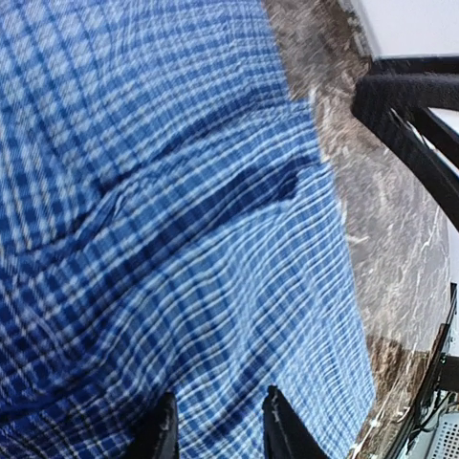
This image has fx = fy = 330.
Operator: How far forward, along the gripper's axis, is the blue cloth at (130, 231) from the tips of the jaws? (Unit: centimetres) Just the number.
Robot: 2.3
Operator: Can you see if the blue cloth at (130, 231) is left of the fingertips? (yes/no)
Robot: yes
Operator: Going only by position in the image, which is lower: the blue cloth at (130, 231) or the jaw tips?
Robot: the jaw tips
